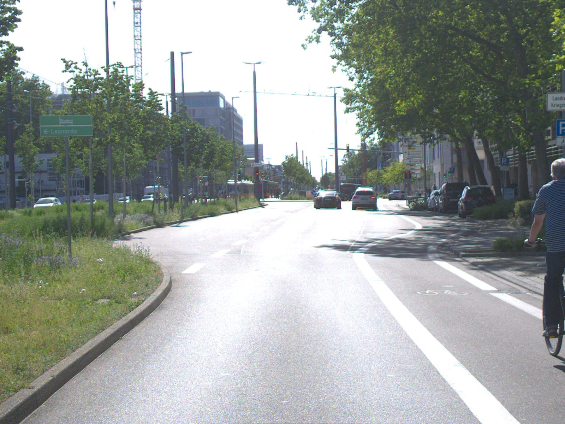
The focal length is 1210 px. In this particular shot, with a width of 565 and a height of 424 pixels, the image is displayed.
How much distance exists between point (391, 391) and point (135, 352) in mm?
3199

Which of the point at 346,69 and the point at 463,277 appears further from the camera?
the point at 346,69

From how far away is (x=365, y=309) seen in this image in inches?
631

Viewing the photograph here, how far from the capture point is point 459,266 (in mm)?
25038

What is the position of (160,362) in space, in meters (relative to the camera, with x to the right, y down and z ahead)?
(-1.13, 1.38, 11.20)

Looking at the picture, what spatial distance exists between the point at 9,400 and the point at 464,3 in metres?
41.5

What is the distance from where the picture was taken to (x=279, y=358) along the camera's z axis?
37.0 ft

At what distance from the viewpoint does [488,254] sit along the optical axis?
90.4 feet

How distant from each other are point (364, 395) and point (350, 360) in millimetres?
1964

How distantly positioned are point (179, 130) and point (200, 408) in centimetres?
4924

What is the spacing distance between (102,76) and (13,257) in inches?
751

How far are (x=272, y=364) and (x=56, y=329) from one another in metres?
2.57

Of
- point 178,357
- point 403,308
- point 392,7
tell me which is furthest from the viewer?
point 392,7

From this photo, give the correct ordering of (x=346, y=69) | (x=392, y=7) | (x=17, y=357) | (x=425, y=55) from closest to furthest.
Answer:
(x=17, y=357), (x=392, y=7), (x=346, y=69), (x=425, y=55)

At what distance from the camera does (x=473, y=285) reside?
20.1 meters

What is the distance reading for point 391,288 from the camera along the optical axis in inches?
770

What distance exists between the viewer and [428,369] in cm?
1054

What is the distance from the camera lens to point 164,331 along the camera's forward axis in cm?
1343

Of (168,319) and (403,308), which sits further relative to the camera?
(403,308)

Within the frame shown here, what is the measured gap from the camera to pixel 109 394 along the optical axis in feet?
30.5

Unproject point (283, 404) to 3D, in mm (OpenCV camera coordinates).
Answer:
(5, 1377, 8735)

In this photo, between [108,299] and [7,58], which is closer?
[108,299]

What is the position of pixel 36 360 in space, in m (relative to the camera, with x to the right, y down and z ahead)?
(-2.06, 1.24, 10.16)
